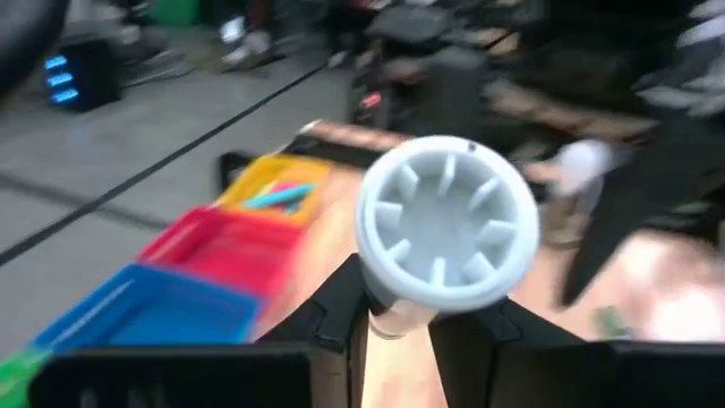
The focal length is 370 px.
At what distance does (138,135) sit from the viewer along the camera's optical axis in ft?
8.63

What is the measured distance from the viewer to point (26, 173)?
2.09 metres

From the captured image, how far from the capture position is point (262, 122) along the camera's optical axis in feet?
9.83

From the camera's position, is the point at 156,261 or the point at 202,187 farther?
the point at 202,187

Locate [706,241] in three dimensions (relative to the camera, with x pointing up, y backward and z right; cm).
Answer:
(-5.6, -58.9, 55.4)

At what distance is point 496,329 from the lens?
6.3cm

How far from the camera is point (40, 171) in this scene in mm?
2122

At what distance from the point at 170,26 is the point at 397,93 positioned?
5426 mm

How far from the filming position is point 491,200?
6.4cm

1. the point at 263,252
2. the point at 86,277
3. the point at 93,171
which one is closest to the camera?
the point at 263,252

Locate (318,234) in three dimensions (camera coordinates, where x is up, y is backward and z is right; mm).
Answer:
(-39, -534, -67)

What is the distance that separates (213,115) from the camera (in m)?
3.05

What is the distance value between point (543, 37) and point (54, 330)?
40.9 centimetres

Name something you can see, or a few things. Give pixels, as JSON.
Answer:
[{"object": "white barrel", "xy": [399, 320]}]

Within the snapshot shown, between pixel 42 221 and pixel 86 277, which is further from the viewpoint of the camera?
pixel 42 221

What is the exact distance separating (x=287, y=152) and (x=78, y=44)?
305.3 centimetres

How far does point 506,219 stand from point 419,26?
0.13m

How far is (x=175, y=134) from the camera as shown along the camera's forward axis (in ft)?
8.80
